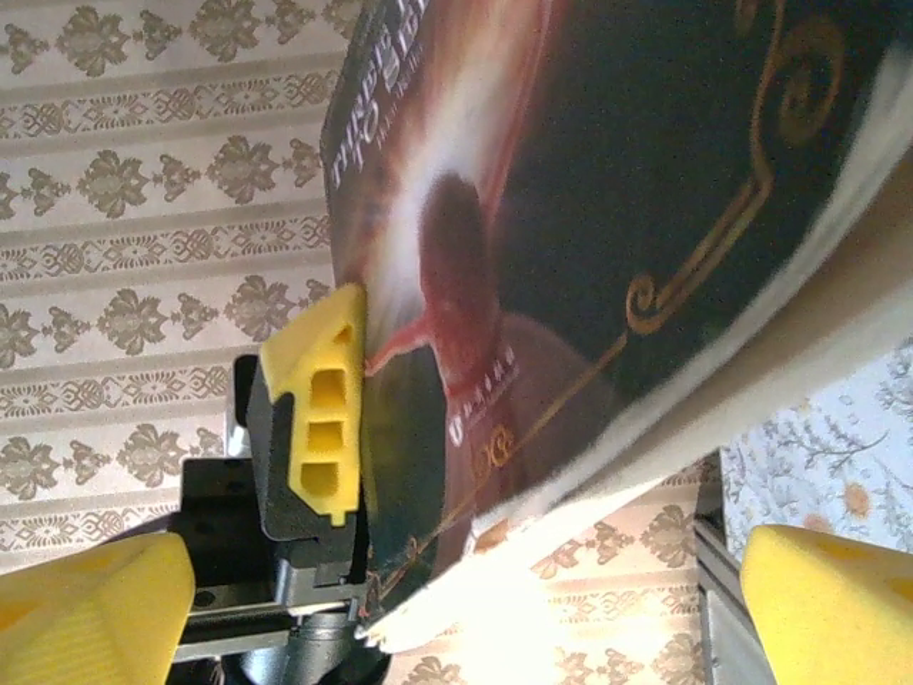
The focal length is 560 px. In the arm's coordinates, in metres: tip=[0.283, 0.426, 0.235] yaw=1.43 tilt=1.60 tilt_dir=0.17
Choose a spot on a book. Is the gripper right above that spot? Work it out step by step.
Book: at (581, 193)
Where the gripper would land: (467, 554)
Gap right in the picture ≈ -0.051 m, ignoring height (the point only appears right of the landing spot because of the viewpoint)
Gap up in the picture ≈ -0.022 m, ignoring height (the point only appears above the landing spot because of the viewpoint)
Picture right, in the arm's axes = (cos(yaw), sin(yaw)) = (cos(1.43), sin(1.43)) = (0.140, 0.990)
Picture up, in the arm's axes = (-sin(yaw), cos(yaw)) = (-0.990, 0.140)
Move = gap right * picture right + gap up * picture up = -0.051 * (0.140, 0.990) + (-0.022) * (-0.990, 0.140) = (0.015, -0.054) m
Target = tip + move = (0.283, 0.426) + (0.015, -0.054) = (0.298, 0.372) m
Length of the move = sqrt(0.015^2 + (-0.054)^2) = 0.056 m
Lined up (within 0.02 m)? 0.056 >= 0.02, so no
